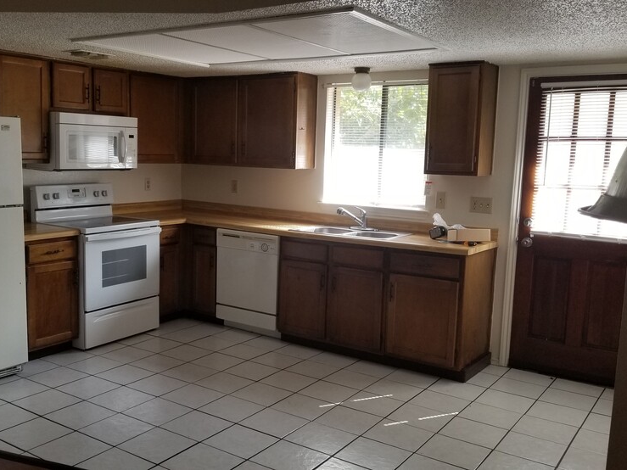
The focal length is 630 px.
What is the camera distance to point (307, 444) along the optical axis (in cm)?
316

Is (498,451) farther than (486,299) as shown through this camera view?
No

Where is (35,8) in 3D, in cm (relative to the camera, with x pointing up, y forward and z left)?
(105, 281, 129)

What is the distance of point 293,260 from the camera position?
15.5 feet

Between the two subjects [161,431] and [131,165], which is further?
[131,165]

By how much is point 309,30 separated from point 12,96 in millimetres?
2239

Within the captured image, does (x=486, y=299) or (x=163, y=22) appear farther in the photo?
(x=486, y=299)

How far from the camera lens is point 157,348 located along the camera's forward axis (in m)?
4.55

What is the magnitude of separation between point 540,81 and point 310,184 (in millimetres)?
1928

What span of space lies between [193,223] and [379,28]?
265 cm

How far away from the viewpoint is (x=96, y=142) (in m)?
4.64

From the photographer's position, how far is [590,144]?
4.17m

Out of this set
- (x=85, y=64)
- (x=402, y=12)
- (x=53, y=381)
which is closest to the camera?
(x=402, y=12)

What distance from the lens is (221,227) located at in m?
5.02

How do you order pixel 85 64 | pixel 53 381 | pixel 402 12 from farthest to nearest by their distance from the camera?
pixel 85 64 > pixel 53 381 > pixel 402 12

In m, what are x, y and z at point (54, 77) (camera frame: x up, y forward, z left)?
(1.13, 4.38, 1.86)

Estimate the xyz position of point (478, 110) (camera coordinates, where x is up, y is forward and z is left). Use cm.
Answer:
(82, 421, -108)

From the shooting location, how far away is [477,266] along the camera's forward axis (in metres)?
4.21

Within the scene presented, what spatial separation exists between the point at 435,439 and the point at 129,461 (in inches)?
61.0

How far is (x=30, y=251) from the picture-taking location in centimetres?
400

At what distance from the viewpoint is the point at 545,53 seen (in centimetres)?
385

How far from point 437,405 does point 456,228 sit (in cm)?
121

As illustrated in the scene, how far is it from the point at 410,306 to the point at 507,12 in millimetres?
2085
